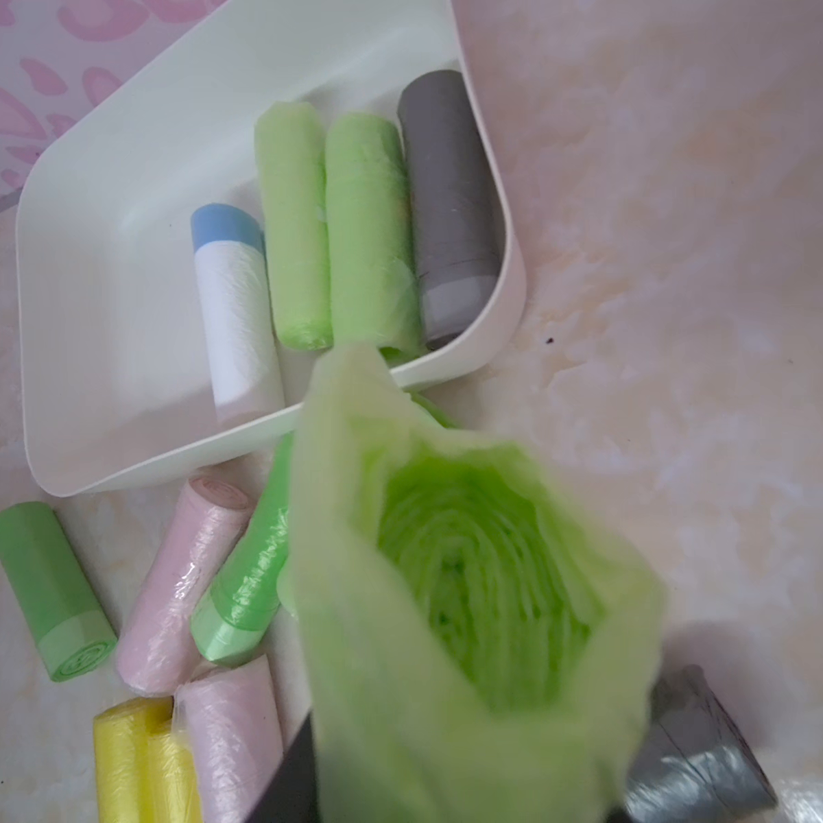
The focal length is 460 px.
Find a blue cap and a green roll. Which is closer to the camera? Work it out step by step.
Blue cap: at (218, 221), depth ≈ 31.7 cm
Green roll: at (71, 629), depth ≈ 35.7 cm
Comparison: 31.7 < 35.7
Closer to the camera: blue cap
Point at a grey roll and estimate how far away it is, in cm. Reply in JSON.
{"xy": [455, 241], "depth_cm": 25.0}
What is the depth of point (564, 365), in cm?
26.4
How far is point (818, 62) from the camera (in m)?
0.230
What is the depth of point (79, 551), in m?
0.415
